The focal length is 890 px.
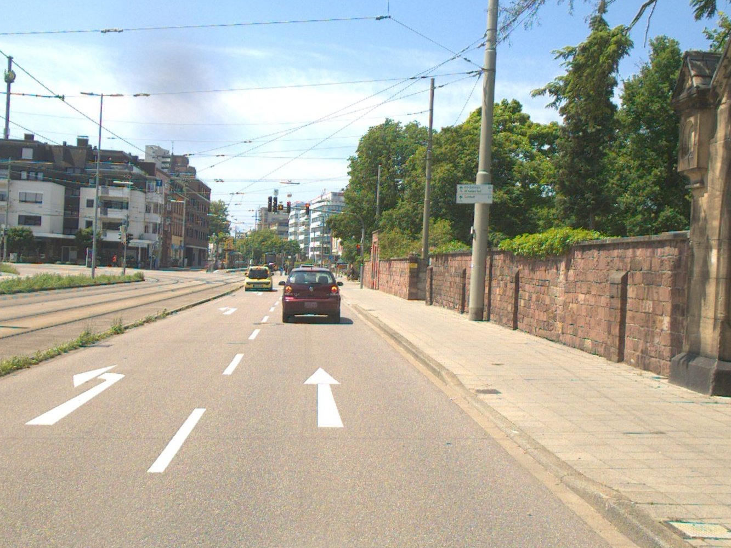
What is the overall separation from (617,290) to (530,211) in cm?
5004

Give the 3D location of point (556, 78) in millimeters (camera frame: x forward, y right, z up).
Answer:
(12650, 2718, 2652)

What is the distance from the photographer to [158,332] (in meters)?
19.5

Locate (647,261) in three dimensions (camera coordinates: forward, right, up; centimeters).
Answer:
(1363, 429, 19)

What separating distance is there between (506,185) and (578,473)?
189 ft

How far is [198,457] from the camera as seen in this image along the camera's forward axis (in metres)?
7.14

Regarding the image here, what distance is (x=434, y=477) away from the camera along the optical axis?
21.6 feet

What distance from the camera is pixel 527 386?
446 inches

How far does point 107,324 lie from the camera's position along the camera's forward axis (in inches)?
805

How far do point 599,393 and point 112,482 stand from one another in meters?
6.33

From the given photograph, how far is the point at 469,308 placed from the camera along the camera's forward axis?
28402 mm

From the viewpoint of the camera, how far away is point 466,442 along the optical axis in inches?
310

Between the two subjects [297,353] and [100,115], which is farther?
[100,115]

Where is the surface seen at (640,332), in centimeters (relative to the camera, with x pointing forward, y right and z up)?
(1381, 424, -85)

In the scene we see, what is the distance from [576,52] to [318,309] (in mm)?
13112

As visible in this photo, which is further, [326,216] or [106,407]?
[326,216]

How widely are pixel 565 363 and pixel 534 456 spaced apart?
21.2ft

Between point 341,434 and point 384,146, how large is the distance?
234 ft

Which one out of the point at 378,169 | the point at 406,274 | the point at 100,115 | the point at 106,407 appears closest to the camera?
the point at 106,407

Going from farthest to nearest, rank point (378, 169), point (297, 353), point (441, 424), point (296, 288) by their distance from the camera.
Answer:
point (378, 169)
point (296, 288)
point (297, 353)
point (441, 424)

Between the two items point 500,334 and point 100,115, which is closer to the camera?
point 500,334

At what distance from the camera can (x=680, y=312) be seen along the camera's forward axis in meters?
12.4

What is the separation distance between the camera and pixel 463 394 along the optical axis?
423 inches
